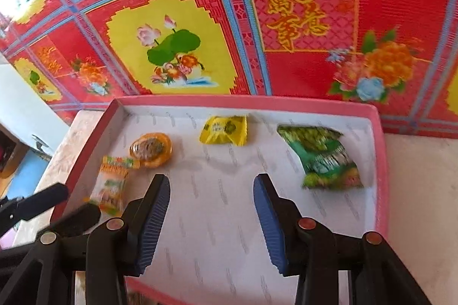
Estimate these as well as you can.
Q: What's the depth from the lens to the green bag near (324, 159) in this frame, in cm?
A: 14.4
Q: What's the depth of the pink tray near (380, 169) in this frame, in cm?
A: 12.9
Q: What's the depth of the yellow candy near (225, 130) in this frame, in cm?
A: 20.3
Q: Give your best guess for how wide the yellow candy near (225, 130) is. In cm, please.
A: 2.5
